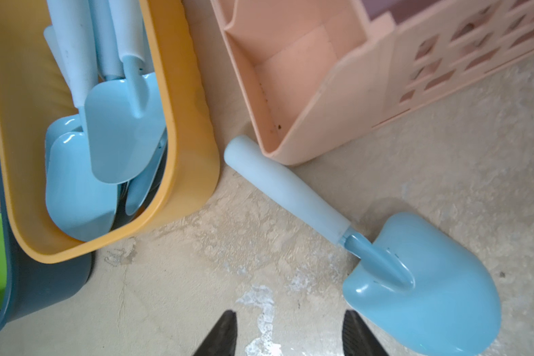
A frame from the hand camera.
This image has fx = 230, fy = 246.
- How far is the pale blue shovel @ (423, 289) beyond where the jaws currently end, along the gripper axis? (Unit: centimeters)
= 3.6
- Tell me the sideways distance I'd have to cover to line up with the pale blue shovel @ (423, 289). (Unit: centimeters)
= right by 7.8
